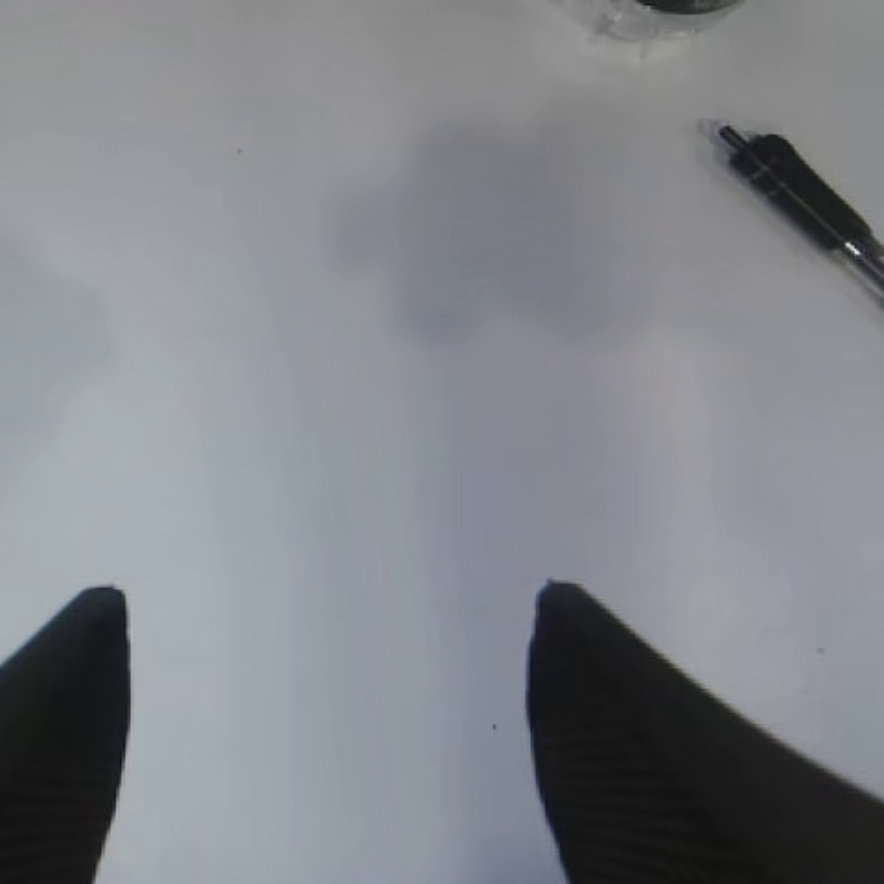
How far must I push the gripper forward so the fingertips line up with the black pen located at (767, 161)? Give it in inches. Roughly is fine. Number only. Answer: 8
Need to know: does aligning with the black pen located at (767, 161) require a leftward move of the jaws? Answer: nope
